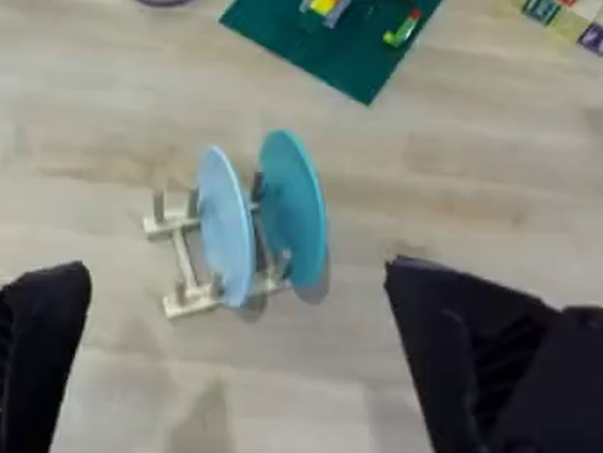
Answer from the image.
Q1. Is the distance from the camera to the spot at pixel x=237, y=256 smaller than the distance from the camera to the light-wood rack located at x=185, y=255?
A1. Yep

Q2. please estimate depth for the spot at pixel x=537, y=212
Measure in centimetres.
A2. 57.5 centimetres

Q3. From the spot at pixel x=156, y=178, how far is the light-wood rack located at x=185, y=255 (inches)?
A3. 3.0 inches

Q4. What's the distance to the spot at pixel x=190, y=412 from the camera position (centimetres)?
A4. 46.9 centimetres

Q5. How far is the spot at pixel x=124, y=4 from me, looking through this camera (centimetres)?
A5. 59.4 centimetres

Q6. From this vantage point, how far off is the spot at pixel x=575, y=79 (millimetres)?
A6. 635 millimetres

